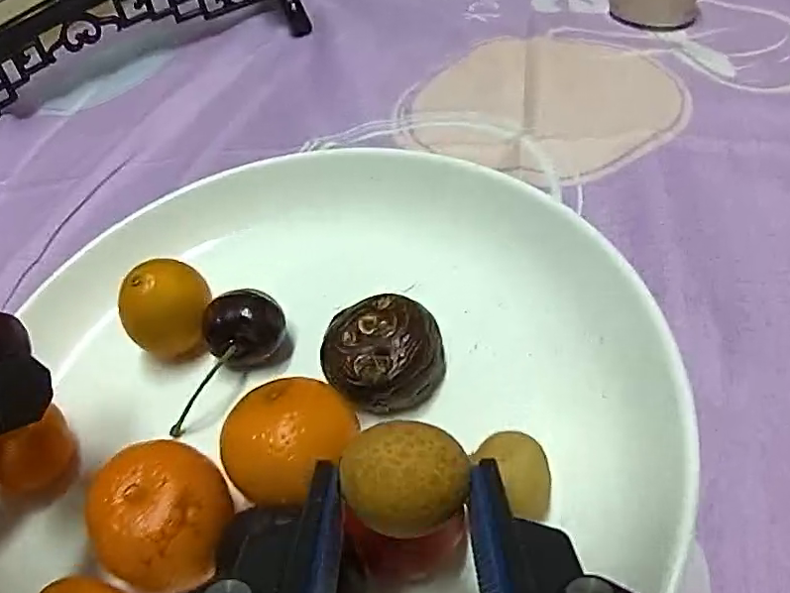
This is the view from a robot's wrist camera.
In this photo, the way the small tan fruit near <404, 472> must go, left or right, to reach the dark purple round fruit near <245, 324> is left.
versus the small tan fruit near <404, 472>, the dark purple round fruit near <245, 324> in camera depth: farther
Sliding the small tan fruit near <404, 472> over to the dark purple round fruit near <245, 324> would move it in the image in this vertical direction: up.
